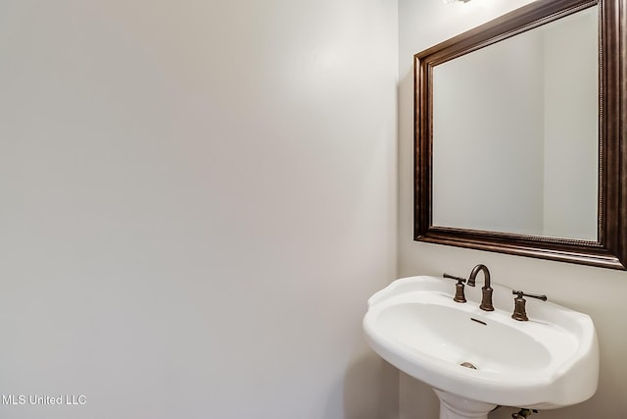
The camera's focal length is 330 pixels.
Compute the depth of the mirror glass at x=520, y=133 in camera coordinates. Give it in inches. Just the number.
37.6

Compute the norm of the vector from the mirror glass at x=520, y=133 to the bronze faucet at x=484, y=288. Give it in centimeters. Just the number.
45.9

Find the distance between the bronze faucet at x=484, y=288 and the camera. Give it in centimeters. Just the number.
96.3

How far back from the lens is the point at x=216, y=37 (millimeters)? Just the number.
896

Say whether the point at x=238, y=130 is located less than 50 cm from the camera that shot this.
no

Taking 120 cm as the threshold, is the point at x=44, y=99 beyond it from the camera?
no

